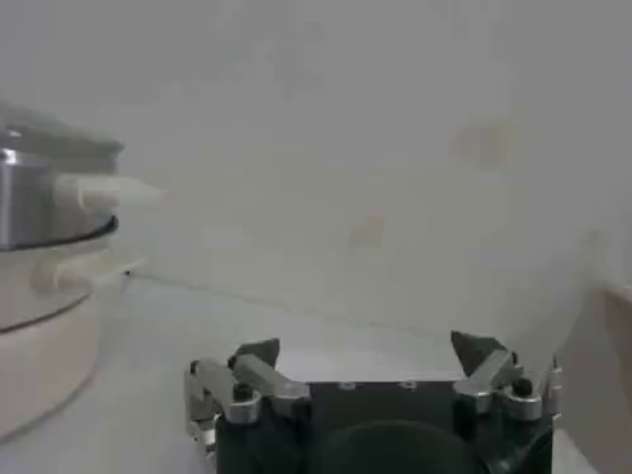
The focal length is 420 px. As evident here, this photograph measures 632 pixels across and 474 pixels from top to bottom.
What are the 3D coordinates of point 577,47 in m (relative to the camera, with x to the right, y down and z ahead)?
(0.387, -0.282, 0.592)

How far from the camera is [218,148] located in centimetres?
65.7

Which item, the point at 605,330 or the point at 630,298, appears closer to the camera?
the point at 630,298

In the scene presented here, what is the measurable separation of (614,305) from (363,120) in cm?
50.2

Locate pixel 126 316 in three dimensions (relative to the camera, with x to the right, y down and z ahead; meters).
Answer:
(-0.242, 0.102, 0.556)

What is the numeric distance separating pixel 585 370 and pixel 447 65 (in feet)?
1.787

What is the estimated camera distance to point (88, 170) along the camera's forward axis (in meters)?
0.322

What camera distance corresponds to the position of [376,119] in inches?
24.77

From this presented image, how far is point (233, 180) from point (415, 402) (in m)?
0.574

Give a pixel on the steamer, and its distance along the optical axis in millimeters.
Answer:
(3, 206), 270 millimeters

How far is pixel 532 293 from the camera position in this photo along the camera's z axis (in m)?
0.650

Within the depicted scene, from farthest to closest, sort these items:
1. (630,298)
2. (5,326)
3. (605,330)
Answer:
(605,330) > (630,298) > (5,326)

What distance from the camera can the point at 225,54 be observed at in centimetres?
63.5

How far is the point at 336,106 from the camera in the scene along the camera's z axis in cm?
63.1

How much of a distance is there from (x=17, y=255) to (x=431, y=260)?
0.529 m

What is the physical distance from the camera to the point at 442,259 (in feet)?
2.139

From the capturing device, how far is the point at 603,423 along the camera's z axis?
67.0cm

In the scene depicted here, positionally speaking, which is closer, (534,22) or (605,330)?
(534,22)
